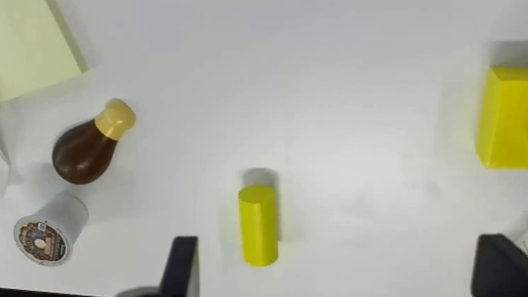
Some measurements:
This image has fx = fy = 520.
**Is it accurate to tell a viewer of this photo that the yellow cylinder seen at (258,227) sits on the left side of the pale notepad?**
no

**If a robot told to pick up whichever of the yellow cylinder seen at (258,227) or the pale notepad is on the right grabbed the wrong one, which did it grab?**
the pale notepad

**Which would survive longer if the image were gradually cropped from the right: the yellow oblong block seen at (510,123) or the coffee pod?**
the coffee pod

**If you trim the photo inward from its left edge, which gets cut off first, the yellow oblong block seen at (510,123) or the coffee pod?**
the coffee pod

